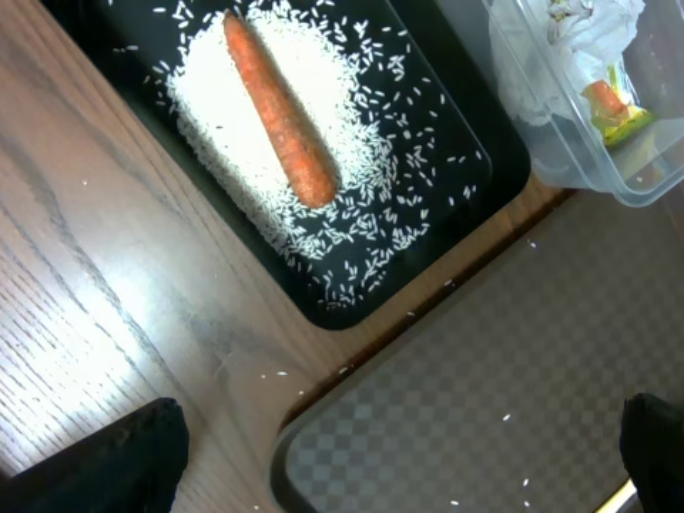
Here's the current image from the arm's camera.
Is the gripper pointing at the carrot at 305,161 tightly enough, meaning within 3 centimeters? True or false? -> False.
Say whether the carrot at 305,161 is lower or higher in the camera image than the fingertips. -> Higher.
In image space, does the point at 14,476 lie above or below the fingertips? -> Below.
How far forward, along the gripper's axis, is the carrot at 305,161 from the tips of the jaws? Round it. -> Roughly 0.22 meters.
